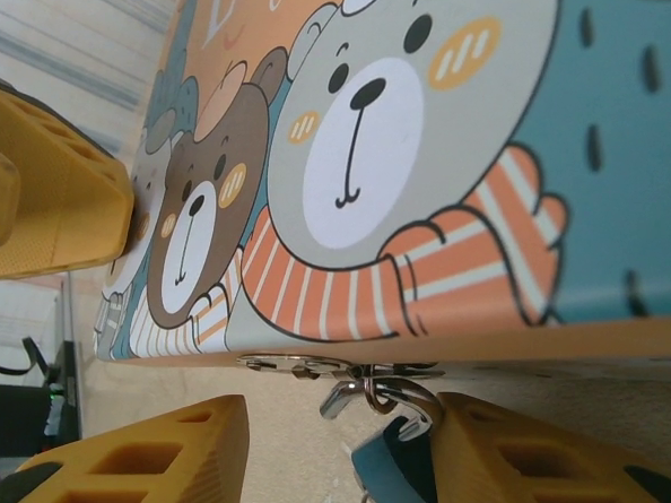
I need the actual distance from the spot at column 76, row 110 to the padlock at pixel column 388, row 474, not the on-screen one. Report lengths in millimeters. 680 millimetres
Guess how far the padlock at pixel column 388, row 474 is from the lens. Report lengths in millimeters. 94 millimetres
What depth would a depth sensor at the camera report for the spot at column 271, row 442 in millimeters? 169 millimetres
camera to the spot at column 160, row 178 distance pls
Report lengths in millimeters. 111 millimetres
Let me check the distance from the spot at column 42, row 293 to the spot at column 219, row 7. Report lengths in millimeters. 714 millimetres
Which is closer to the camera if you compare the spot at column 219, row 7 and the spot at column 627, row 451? the spot at column 627, row 451
